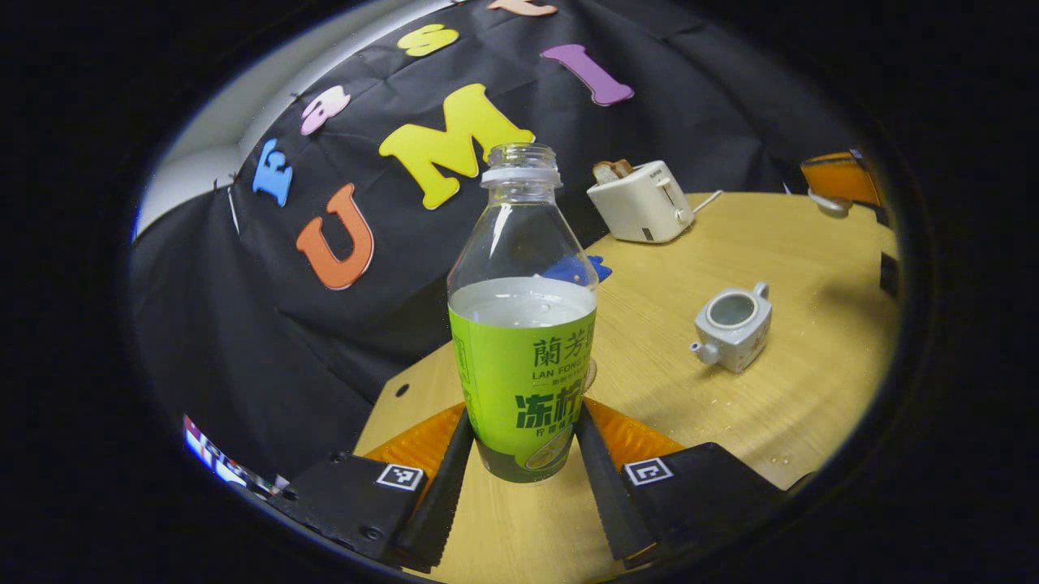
**Question:** How far does the camera sit from the bottle located at 521,278?
**Answer:** around 85 millimeters

**Question:** The bottle located at 521,278: how wide?
**Answer:** around 53 millimeters

